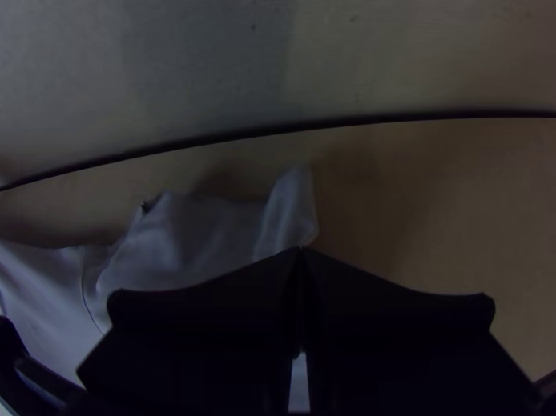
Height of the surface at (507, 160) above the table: 0.0 centimeters
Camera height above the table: 18.4 centimeters
